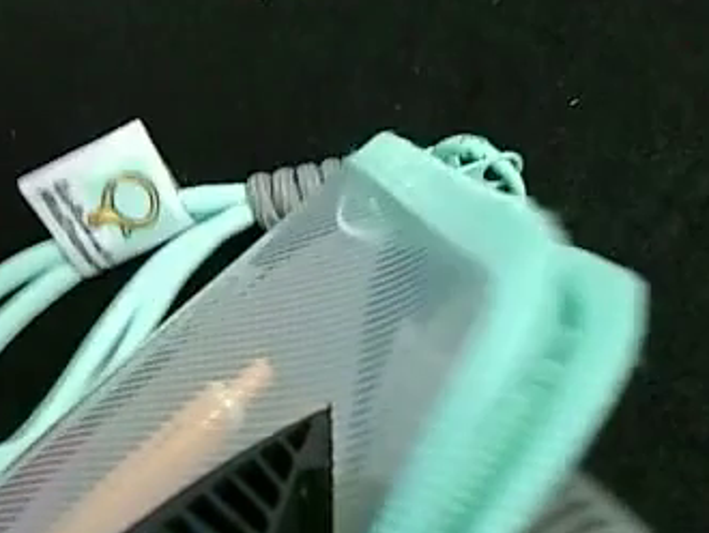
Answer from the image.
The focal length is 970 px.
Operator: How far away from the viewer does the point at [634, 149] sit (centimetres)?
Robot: 22.1 cm.
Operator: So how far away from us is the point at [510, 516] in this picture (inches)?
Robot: 4.2 in.
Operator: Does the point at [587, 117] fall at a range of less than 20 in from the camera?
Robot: Yep.
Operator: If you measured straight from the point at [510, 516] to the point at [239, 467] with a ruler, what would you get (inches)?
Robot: 1.3 in.
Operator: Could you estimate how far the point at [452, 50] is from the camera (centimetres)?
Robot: 23.8 cm.
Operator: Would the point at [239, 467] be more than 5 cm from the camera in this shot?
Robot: Yep.
